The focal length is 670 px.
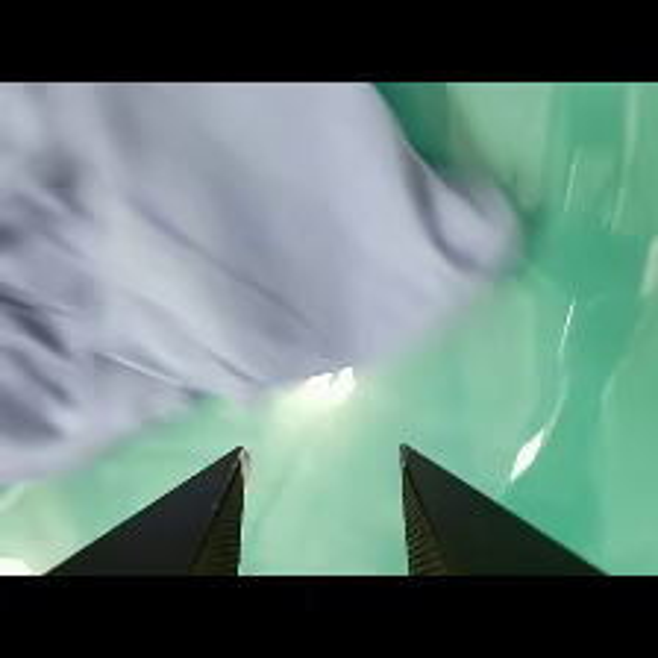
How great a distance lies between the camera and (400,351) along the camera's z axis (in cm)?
28.4

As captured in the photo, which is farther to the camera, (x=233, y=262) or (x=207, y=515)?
(x=233, y=262)

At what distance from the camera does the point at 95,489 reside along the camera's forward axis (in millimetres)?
377

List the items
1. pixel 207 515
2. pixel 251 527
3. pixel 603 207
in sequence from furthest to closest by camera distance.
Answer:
pixel 251 527 → pixel 603 207 → pixel 207 515

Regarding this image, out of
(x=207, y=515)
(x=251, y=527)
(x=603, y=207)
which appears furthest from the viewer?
(x=251, y=527)

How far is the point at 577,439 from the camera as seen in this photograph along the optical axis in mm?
273

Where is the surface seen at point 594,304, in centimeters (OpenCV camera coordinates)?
(11.6, -2.3, 25.3)

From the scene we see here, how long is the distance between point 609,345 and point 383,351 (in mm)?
87

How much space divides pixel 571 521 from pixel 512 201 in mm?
138

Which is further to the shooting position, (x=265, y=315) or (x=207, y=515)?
(x=265, y=315)

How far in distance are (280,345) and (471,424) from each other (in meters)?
0.089

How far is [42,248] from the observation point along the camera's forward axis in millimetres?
323

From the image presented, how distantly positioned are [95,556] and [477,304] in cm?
19.8

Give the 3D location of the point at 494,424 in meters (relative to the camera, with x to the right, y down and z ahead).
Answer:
(0.087, 0.024, 0.280)

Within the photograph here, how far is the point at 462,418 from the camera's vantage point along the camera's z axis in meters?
0.283

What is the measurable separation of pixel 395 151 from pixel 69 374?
0.201 meters

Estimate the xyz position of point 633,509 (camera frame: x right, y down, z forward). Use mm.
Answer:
(141, 59, 275)

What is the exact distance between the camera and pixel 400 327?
280 millimetres

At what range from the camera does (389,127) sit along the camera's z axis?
0.254 metres

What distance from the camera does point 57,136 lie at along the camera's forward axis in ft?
0.977

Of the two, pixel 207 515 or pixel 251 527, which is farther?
pixel 251 527

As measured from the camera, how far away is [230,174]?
0.277 metres
